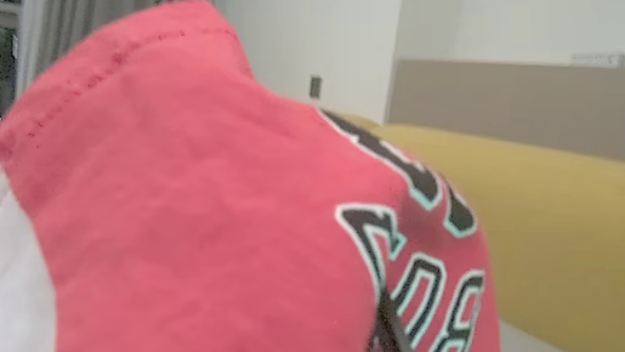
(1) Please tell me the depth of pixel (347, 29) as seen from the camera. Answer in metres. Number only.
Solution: 2.606
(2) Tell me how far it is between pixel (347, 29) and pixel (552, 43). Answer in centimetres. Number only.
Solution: 89.7
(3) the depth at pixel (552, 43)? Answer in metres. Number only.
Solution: 2.023
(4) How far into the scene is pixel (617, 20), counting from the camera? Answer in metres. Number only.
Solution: 1.830
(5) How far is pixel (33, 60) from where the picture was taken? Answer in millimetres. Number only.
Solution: 3631
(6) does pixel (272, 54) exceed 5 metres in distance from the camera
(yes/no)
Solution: No.
